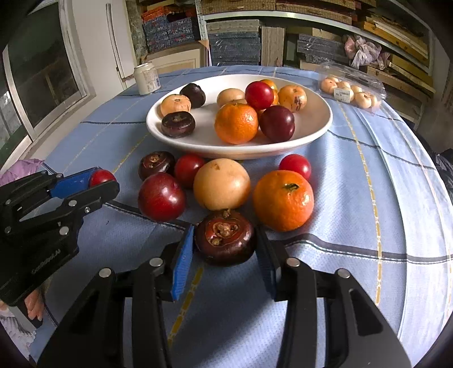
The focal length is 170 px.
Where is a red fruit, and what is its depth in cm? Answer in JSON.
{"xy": [161, 196], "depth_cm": 12.2}
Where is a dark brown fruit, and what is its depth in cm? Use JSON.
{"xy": [224, 237], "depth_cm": 10.9}
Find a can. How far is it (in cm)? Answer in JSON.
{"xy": [145, 73], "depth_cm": 35.4}
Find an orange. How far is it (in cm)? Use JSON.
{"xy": [283, 201], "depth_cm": 10.6}
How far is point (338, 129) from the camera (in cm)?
21.3
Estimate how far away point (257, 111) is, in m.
0.171
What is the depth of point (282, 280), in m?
0.069
